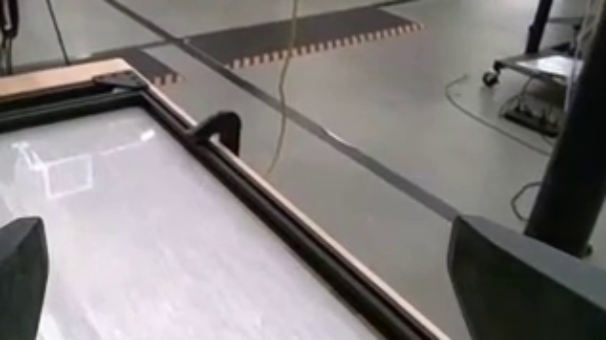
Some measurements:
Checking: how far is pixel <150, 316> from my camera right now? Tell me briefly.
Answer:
1.6 ft or so.
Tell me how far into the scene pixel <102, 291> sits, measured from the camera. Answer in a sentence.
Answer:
It's about 1.7 ft away.
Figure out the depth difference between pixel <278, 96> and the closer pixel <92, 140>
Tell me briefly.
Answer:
Roughly 7.4 ft farther from the camera.
